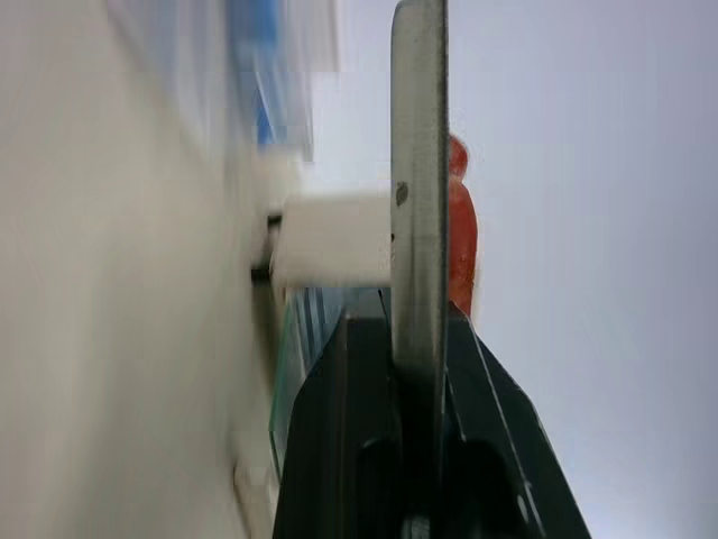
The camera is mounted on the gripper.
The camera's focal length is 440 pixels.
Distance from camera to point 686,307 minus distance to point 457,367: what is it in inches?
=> Approximately 26.9 in
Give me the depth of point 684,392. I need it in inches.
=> Approximately 30.0 in
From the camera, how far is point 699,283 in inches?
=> Approximately 29.4 in
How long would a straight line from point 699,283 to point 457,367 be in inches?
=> Approximately 35.0 in
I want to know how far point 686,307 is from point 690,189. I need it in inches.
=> Approximately 7.9 in
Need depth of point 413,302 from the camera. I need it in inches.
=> Approximately 2.3 in
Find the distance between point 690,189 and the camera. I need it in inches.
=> Approximately 29.2 in
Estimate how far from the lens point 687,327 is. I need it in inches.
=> Approximately 29.6 in
